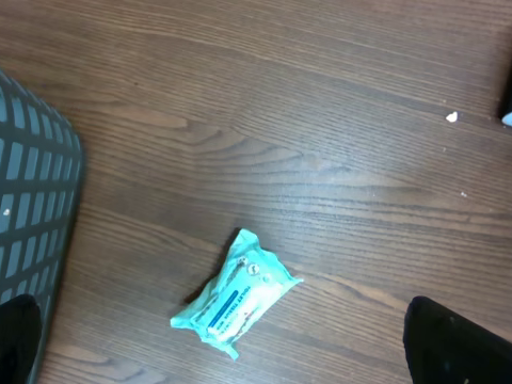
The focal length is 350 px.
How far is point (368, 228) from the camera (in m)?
0.381
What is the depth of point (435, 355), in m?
0.080
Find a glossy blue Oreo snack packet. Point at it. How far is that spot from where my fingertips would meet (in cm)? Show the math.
Where the fingertips would meet: pixel (214, 315), depth ≈ 9.5 cm
Glossy blue Oreo snack packet: pixel (253, 282), depth ≈ 35.3 cm
Ahead = object depth − fingertip depth = 35.3 − 9.5 = 25.8 cm
Right of the fingertips ≈ 3.7 cm
Down from the fingertips ≈ 5.7 cm
Distance = √(ahead² + right² + down²) = √(25.8² + 3.7² + 5.7²) = 26.7 cm
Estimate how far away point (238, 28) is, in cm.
38.6
